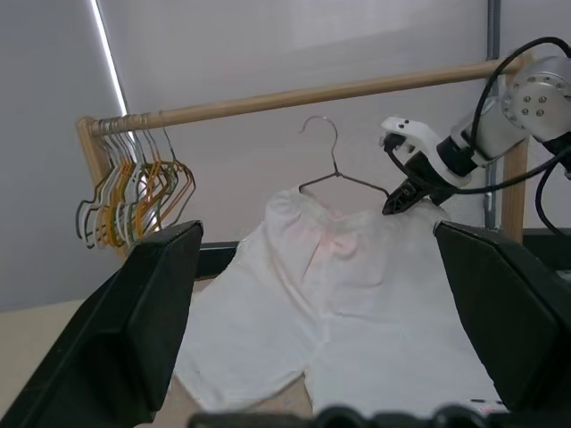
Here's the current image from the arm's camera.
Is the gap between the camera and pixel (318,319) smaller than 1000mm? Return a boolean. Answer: True
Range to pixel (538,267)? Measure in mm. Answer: Roughly 70mm
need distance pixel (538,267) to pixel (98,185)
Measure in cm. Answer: Roughly 69.2cm
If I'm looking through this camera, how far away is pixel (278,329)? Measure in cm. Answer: Roughly 44.3cm
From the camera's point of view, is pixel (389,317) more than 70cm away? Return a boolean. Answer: False
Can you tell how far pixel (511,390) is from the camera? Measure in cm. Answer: Roughly 7.0cm
